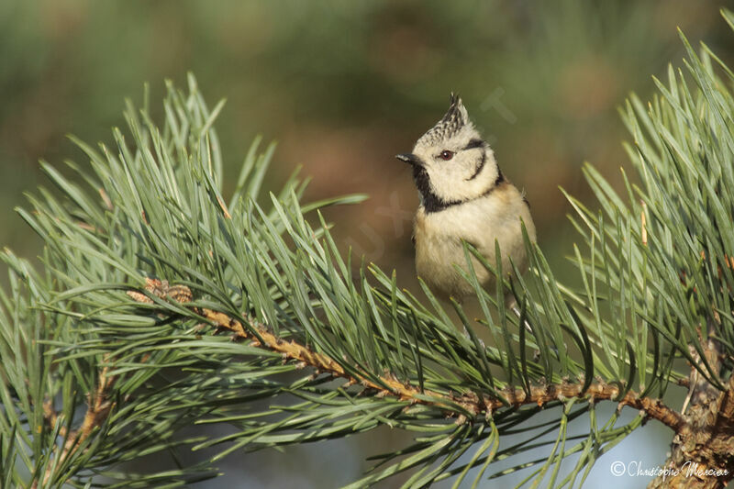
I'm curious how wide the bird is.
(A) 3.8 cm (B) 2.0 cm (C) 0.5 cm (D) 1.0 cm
A
